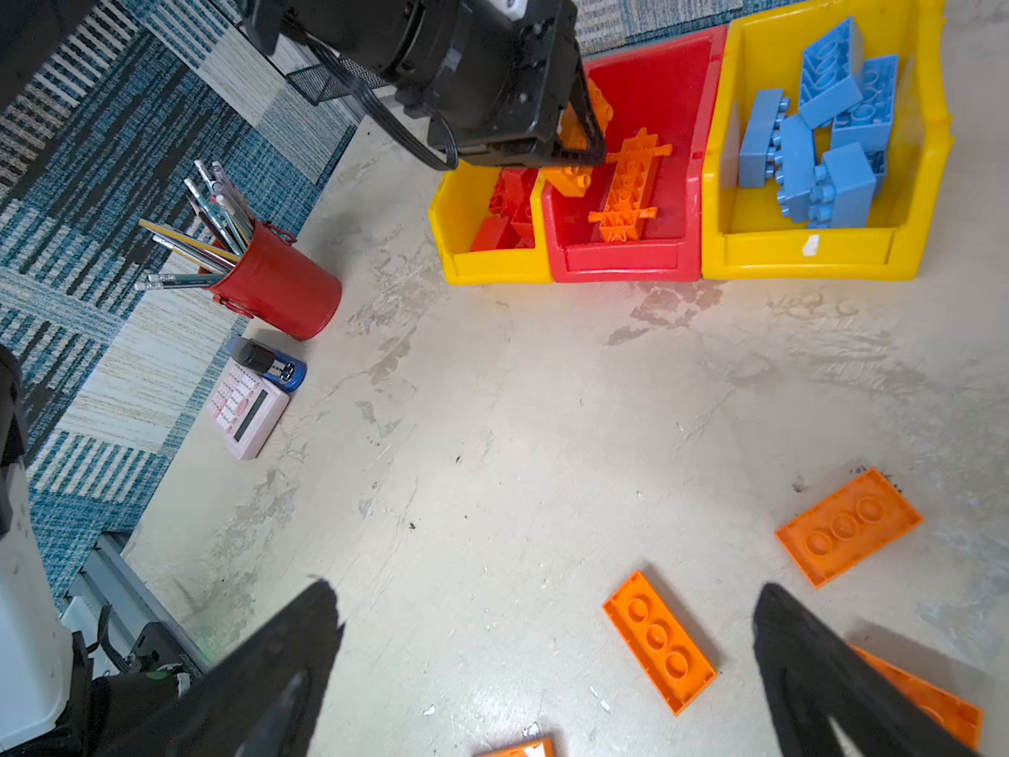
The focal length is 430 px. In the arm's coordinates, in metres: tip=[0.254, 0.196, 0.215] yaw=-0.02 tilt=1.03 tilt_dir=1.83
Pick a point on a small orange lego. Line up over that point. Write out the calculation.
Small orange lego: pixel (953, 713)
Where the gripper would land: (690, 625)
Gap right in the image ≈ 0.112 m
Gap up in the image ≈ -0.033 m
Image right, in the arm's axes = (cos(yaw), sin(yaw)) = (cos(-0.02), sin(-0.02)) = (1.000, -0.020)
Image up, in the arm's axes = (-sin(yaw), cos(yaw)) = (0.020, 1.000)
Move = gap right × image right + gap up × image up = 0.112 × (1.000, -0.020) + (-0.033) × (0.020, 1.000) = (0.111, -0.035) m
New position = tip + move = (0.254, 0.196) + (0.111, -0.035) = (0.365, 0.161) m
Distance to move = √(0.111² + (-0.035)²) = 0.116 m
Lined up before moving (within 0.02 m)? 0.116 ≥ 0.02, so no
